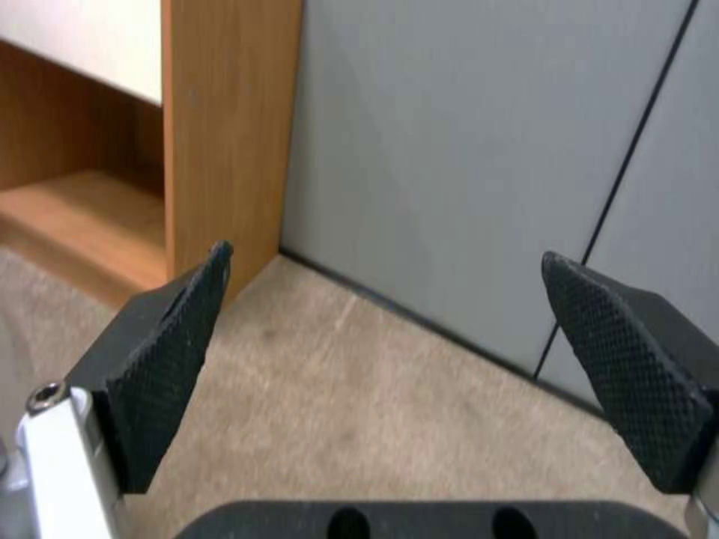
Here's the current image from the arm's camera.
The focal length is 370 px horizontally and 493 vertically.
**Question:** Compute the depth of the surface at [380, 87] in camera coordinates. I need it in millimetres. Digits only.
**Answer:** 607

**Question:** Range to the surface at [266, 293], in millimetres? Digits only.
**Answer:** 660

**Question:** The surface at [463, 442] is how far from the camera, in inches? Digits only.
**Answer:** 20.5

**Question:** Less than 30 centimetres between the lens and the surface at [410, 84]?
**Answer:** nope

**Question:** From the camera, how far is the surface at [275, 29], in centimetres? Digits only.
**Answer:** 55.7

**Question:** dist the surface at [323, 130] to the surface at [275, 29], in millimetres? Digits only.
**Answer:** 151

